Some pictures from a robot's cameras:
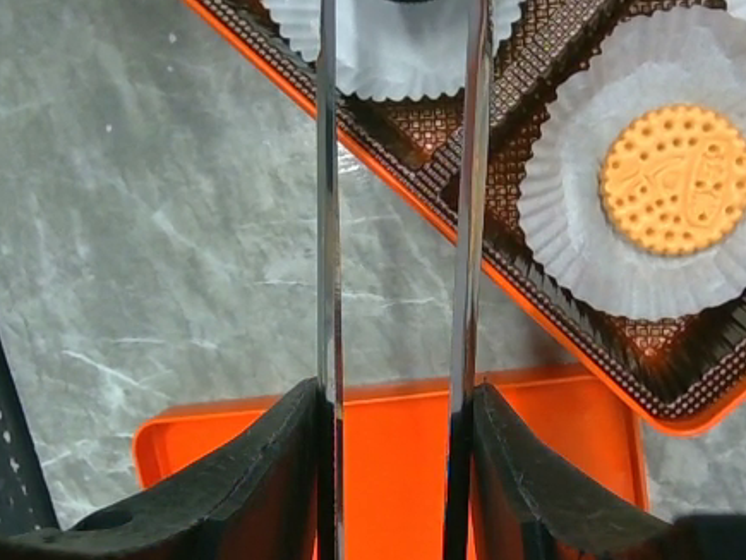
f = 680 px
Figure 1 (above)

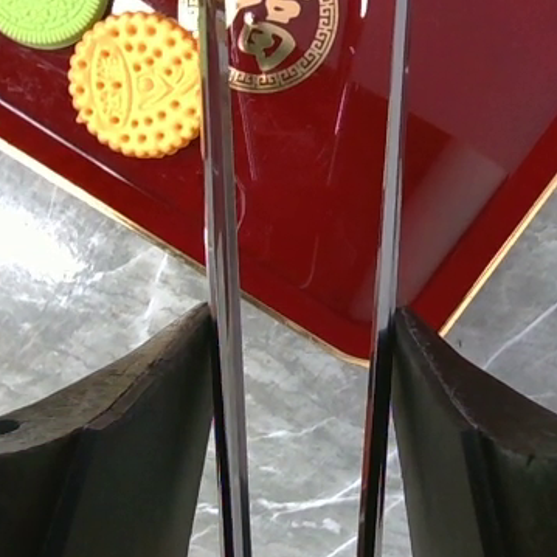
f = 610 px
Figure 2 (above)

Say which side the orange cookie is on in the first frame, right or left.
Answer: right
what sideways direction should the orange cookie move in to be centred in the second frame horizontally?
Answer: right
